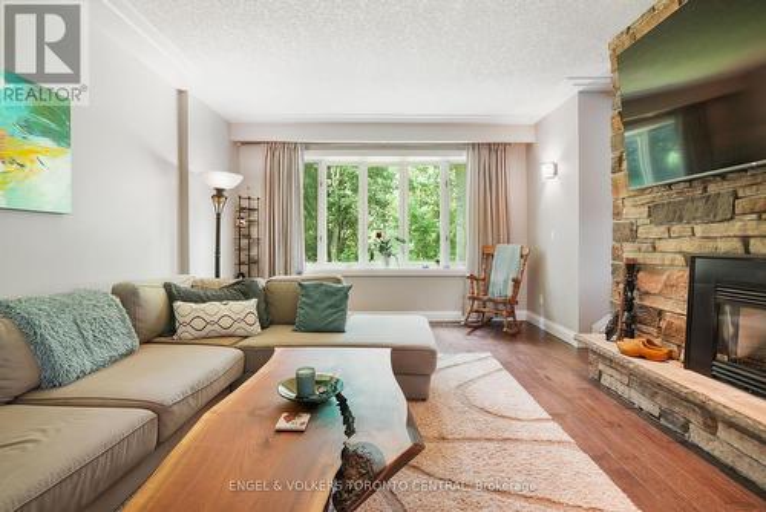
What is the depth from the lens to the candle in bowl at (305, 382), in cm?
149.0
